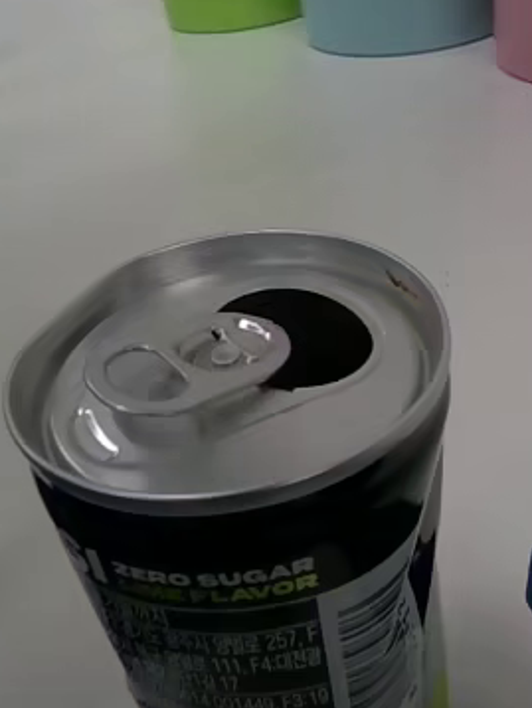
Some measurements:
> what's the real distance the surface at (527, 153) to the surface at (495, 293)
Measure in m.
0.122 metres
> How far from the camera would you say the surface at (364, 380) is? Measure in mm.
88 millimetres
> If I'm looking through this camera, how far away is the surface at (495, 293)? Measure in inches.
10.8 inches
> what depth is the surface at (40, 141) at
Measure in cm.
48.1 centimetres
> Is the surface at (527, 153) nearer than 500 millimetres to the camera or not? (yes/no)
Yes
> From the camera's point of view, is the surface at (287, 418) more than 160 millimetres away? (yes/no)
No
